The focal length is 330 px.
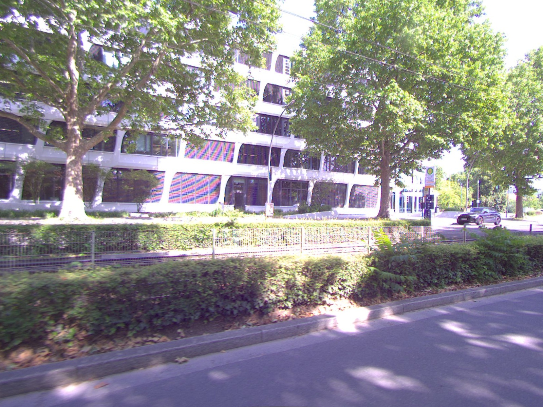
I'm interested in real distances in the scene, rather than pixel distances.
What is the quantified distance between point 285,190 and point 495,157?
98.1 ft

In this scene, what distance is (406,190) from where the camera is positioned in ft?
232

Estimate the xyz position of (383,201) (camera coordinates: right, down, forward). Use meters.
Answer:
(10.80, -0.20, 31.84)

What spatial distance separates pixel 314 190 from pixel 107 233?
2604 centimetres

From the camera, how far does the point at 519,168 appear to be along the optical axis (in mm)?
38035

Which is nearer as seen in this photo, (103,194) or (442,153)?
(442,153)

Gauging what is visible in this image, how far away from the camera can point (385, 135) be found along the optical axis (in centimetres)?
3140

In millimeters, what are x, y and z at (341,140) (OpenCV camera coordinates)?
(7187, -6222, 34139)

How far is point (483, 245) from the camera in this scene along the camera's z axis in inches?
270

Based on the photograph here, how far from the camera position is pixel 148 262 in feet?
27.2

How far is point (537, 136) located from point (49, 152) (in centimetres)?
4741

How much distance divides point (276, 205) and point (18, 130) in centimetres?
2360

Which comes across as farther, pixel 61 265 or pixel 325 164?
pixel 325 164

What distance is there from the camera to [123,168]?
87.3ft

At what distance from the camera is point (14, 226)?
352 inches

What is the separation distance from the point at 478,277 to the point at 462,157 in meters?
44.2

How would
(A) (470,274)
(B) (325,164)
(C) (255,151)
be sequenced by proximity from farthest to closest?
(B) (325,164) > (C) (255,151) > (A) (470,274)

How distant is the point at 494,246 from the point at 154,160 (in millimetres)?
30734

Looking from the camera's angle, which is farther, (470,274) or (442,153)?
(442,153)

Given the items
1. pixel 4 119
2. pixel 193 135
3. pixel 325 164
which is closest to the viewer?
pixel 193 135

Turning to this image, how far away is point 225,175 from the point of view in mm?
36111

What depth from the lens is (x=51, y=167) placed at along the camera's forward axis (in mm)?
25838

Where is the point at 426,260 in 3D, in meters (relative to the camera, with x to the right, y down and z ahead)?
(2.87, 1.01, 6.11)
